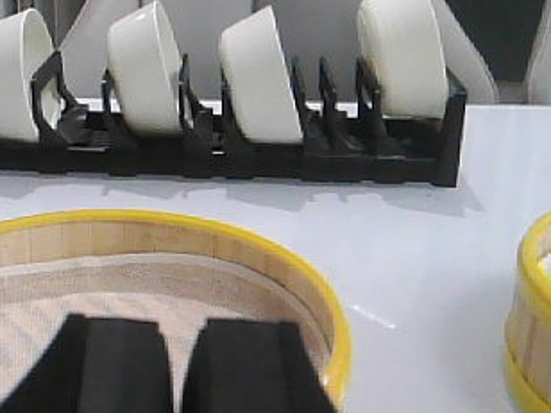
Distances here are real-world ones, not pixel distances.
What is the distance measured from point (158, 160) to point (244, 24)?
13.0 cm

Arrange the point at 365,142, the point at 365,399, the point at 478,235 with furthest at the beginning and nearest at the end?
the point at 365,142 > the point at 478,235 > the point at 365,399

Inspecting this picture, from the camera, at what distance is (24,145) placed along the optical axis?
0.70m

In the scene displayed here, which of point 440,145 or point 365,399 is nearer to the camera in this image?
point 365,399

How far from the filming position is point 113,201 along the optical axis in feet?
2.18

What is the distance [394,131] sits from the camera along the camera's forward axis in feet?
2.44

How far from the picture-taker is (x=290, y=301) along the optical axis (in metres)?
0.44

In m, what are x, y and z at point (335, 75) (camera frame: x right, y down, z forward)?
(0.073, -0.160, 1.082)

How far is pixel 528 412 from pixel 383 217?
9.66 inches

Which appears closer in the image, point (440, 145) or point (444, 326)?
point (444, 326)

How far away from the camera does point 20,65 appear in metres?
0.68

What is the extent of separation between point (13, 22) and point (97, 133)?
117mm

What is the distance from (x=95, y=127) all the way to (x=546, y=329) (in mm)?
469

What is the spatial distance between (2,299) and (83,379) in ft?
1.26

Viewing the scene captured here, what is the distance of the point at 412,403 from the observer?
45.0cm

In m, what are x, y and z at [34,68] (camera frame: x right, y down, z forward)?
(-0.201, -0.115, 0.716)

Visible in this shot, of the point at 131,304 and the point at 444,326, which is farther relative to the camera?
the point at 444,326

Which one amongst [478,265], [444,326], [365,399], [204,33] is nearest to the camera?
[365,399]

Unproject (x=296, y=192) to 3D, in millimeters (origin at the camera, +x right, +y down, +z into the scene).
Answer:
(16, -11, 698)

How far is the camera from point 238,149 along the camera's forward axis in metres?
0.71

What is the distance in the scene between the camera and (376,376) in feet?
1.54

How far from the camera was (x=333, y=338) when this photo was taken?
38.6 centimetres

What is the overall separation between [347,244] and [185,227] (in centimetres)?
17.1
